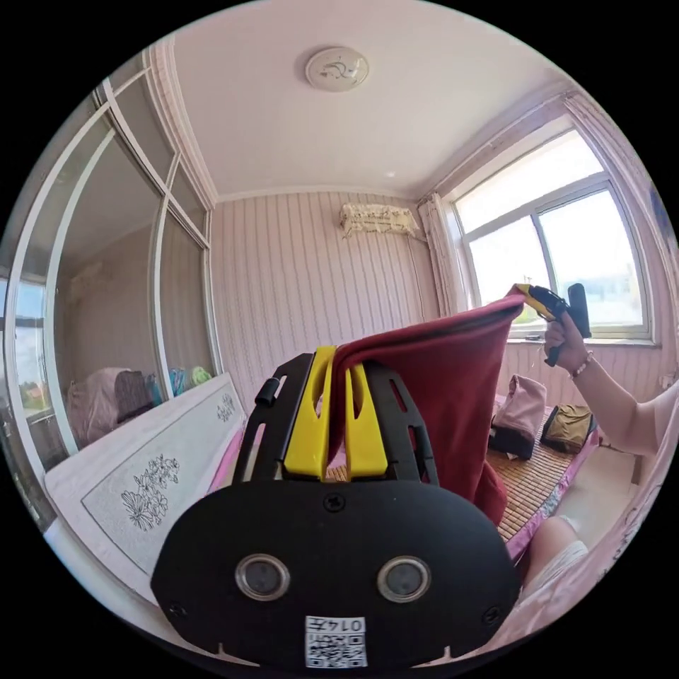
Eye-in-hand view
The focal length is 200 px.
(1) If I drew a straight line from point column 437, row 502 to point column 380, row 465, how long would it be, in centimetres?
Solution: 2.3cm
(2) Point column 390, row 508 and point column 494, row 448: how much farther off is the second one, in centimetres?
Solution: 76.4cm
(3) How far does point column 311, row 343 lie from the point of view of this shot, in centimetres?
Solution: 205.8cm
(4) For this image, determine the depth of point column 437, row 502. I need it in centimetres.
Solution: 4.4cm
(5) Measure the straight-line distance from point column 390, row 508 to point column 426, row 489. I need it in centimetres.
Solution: 1.3cm
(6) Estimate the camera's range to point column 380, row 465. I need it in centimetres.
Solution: 6.1cm
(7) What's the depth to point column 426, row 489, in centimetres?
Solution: 4.8cm
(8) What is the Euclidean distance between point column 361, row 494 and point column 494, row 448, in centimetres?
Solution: 123.3cm
